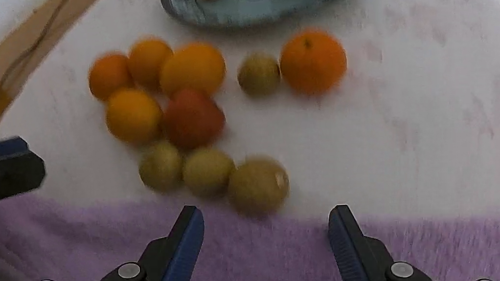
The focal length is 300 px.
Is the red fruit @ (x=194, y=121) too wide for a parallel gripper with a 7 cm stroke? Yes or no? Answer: No.
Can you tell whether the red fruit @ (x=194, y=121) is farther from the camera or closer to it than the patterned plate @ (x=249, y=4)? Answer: Closer.
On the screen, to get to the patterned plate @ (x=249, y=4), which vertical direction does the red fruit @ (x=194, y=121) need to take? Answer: Up.
